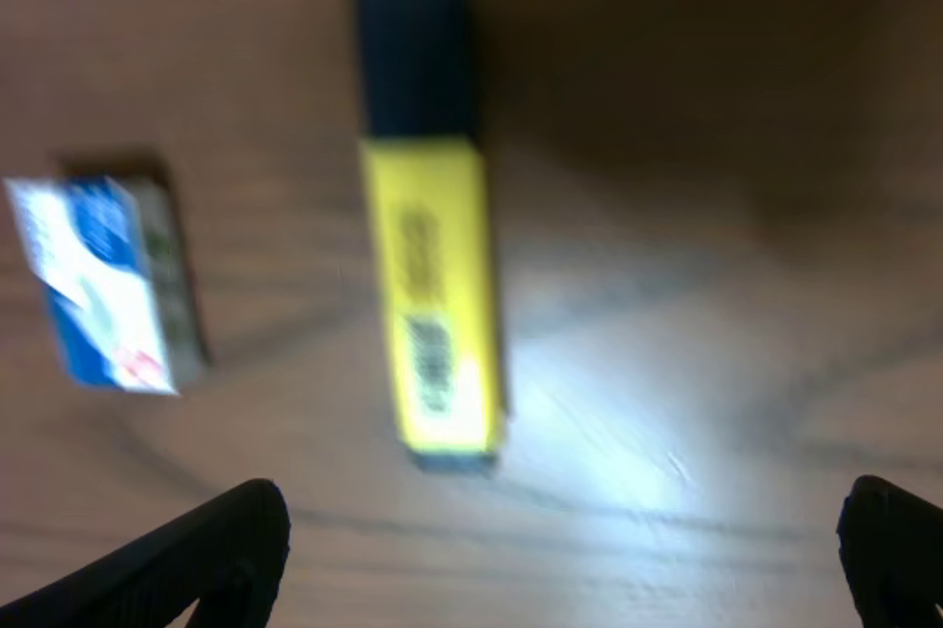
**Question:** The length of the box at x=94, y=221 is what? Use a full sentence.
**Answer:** At full length, the box at x=94, y=221 measures close to 5.3 centimetres.

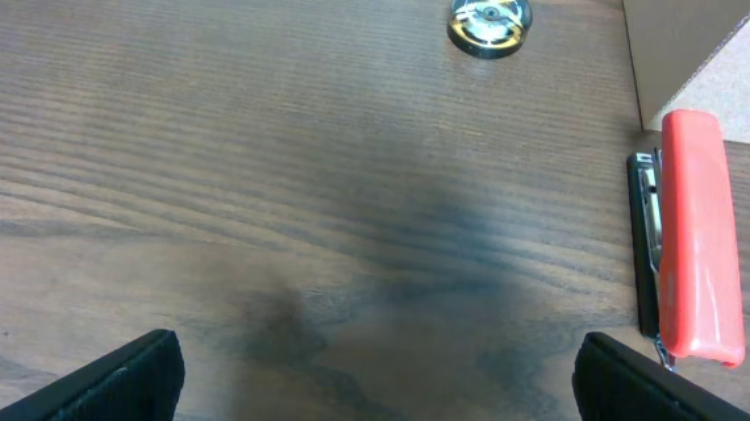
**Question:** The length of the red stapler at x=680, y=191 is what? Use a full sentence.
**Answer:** At full length, the red stapler at x=680, y=191 measures close to 9.7 centimetres.

